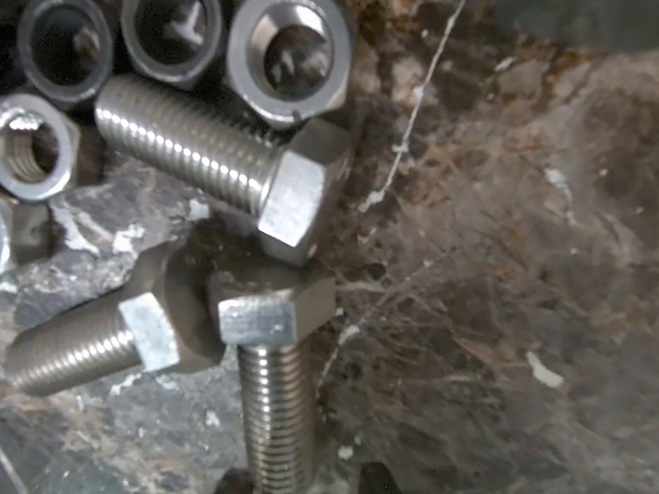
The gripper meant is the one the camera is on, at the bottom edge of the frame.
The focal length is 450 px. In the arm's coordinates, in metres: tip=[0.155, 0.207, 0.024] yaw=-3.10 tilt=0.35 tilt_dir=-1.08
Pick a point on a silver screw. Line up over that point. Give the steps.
Silver screw: pixel (276, 392)
Going straight down, the gripper lands at: (305, 473)
Offset right in the image ≈ -0.005 m
Offset up in the image ≈ 0.019 m
Image right, in the arm's axes = (cos(yaw), sin(yaw)) = (cos(-3.10), sin(-3.10)) = (-0.999, -0.042)
Image up, in the arm's axes = (-sin(yaw), cos(yaw)) = (0.042, -0.999)
Move = offset right × image right + offset up × image up = -0.005 × (-0.999, -0.042) + 0.019 × (0.042, -0.999) = (0.006, -0.019) m
Target = tip + move = (0.155, 0.207) + (0.006, -0.019) = (0.161, 0.188) m
Distance to move = √(0.006² + (-0.019)²) = 0.01992 m
Lined up before moving (within 0.02 m)? 0.01992 < 0.02, so yes
